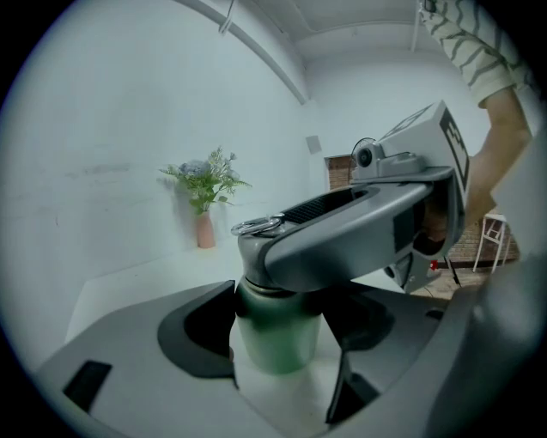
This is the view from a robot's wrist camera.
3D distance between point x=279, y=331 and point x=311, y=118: 189.7 cm
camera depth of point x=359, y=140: 118.5 cm
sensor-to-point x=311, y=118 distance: 134.5 cm
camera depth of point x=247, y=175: 64.0 cm
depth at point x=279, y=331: 8.2 cm
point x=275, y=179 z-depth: 85.4 cm
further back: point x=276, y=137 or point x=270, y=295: point x=276, y=137
